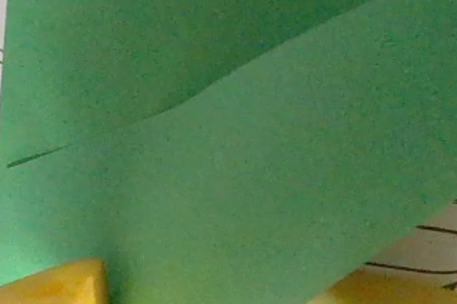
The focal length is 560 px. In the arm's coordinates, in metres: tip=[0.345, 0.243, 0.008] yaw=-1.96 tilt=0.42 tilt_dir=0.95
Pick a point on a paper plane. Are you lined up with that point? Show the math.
Paper plane: at (244, 87)
Going straight down, the gripper lands at: (212, 284)
Offset right in the image ≈ 0.006 m
Offset up in the image ≈ 0.038 m
Image right, in the arm's axes = (cos(yaw), sin(yaw)) = (cos(-1.96), sin(-1.96)) = (-0.379, -0.925)
Image up, in the arm's axes = (-sin(yaw), cos(yaw)) = (0.925, -0.379)
Move = offset right × image right + offset up × image up = 0.006 × (-0.379, -0.925) + 0.038 × (0.925, -0.379) = (0.033, -0.020) m
Goal = tip + move = (0.345, 0.243) + (0.033, -0.020) = (0.378, 0.223) m
Length of the move = √(0.033² + (-0.020)²) = 0.039 m
Lined up (within 0.02 m)? 0.039 ≥ 0.02, so no
